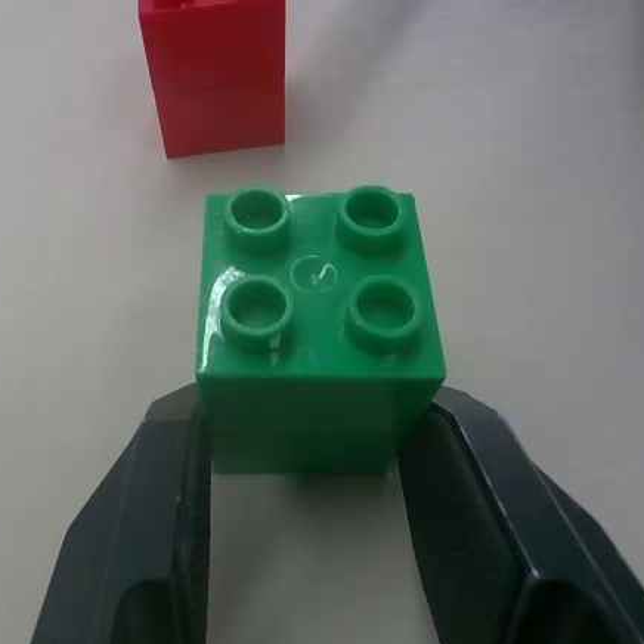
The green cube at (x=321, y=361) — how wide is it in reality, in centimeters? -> around 3.2 cm
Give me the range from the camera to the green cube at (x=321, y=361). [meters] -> around 0.075 m
